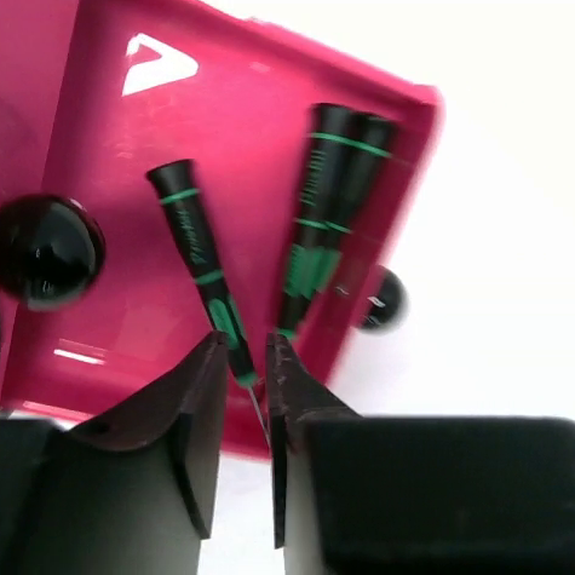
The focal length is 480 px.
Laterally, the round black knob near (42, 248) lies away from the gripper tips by 5.1 centimetres left.
